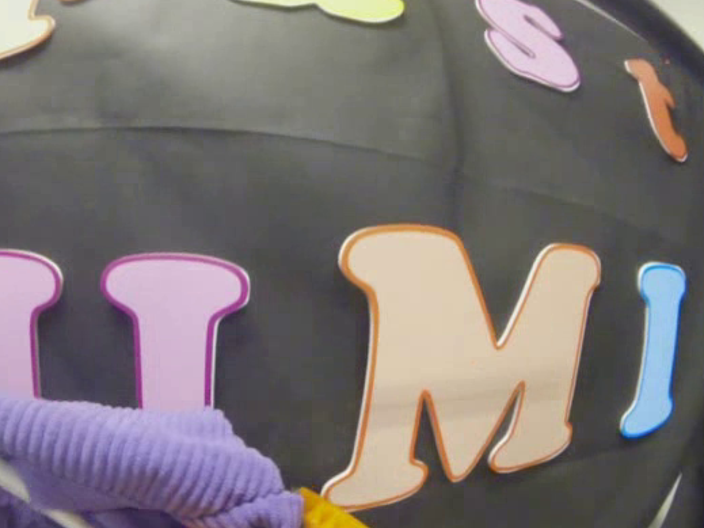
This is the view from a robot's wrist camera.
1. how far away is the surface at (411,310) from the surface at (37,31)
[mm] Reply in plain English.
Looks like 535 millimetres.
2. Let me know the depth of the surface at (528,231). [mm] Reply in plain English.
Depth: 464 millimetres.
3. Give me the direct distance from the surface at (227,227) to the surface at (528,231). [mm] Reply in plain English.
I get 324 millimetres.
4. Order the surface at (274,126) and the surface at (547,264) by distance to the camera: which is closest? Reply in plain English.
Closer: the surface at (274,126)
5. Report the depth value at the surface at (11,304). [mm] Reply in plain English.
296 millimetres or so.
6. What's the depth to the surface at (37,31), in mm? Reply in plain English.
329 millimetres, roughly.
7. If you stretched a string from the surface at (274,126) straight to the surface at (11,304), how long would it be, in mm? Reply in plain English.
About 308 millimetres, straight-line.
